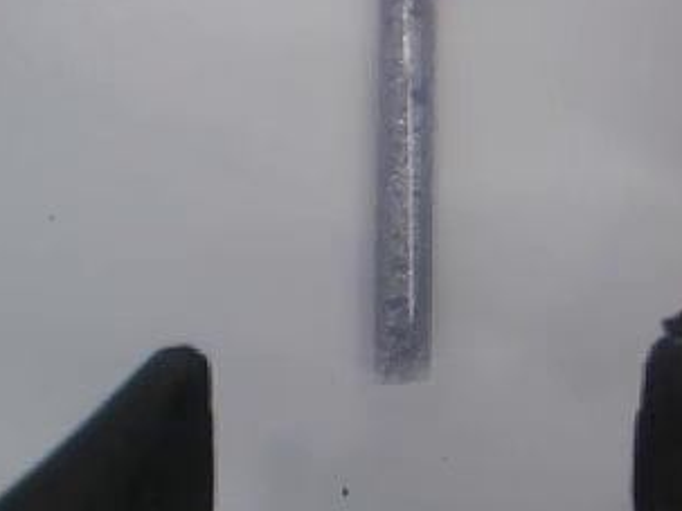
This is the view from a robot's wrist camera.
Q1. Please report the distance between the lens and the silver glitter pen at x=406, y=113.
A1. Approx. 10.3 inches

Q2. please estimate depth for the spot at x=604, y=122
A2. Approx. 10.9 inches

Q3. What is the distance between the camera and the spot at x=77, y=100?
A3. Approx. 10.7 inches

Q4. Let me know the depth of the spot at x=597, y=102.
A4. Approx. 10.8 inches

